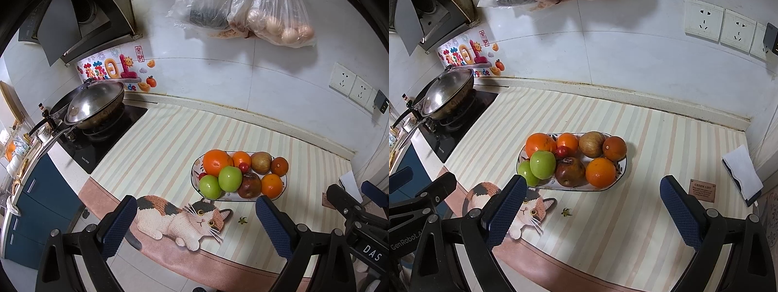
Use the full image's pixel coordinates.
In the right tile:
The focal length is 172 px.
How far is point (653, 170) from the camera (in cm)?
38.2
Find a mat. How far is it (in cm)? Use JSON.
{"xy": [621, 217], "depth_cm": 32.1}
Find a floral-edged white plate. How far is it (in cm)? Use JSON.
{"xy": [621, 166], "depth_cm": 37.7}
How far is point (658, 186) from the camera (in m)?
0.353
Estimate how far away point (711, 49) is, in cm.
30.4
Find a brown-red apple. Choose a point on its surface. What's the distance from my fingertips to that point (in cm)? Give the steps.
Where the fingertips would meet: at (593, 176), depth ≈ 12.9 cm
Brown-red apple: at (570, 171), depth ≈ 33.6 cm
Ahead = object depth − fingertip depth = 33.6 − 12.9 = 20.7 cm
Right of the fingertips ≈ -4.5 cm
Down from the fingertips ≈ 5.1 cm
Distance = √(ahead² + right² + down²) = √(20.7² + (-4.5)² + 5.1²) = 21.8 cm
